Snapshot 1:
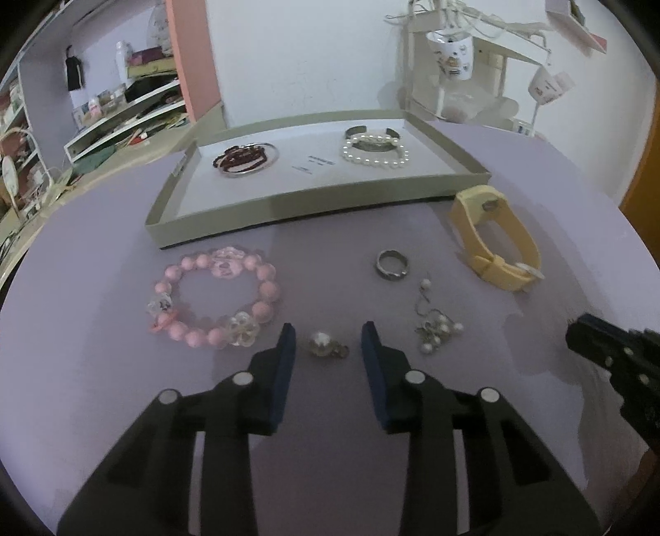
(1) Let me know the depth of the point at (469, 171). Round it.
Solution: Approximately 0.21 m.
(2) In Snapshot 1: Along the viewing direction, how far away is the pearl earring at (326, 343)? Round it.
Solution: Approximately 0.12 m.
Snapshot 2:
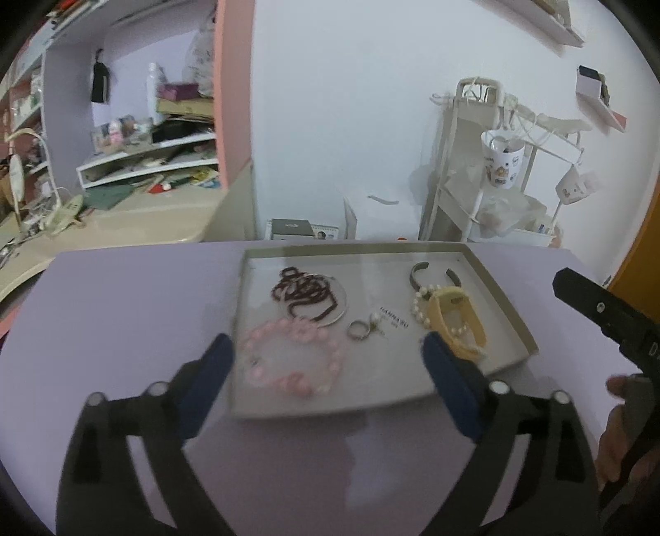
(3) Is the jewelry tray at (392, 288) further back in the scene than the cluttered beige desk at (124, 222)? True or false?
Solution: False.
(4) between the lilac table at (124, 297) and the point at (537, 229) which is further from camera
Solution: The point at (537, 229).
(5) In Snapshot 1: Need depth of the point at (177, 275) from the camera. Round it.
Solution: Approximately 0.15 m.
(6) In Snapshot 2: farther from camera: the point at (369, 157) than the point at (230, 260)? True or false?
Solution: True.
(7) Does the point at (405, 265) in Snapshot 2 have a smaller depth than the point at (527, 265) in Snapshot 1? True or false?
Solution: False.
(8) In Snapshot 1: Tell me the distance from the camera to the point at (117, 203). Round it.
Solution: Approximately 0.24 m.
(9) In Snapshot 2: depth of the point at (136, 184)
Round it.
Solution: Approximately 0.50 m.
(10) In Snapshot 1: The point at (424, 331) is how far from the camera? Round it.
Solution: Approximately 0.13 m.
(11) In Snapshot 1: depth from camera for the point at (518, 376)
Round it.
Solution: Approximately 0.10 m.
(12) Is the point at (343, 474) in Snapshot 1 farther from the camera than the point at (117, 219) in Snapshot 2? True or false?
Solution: False.
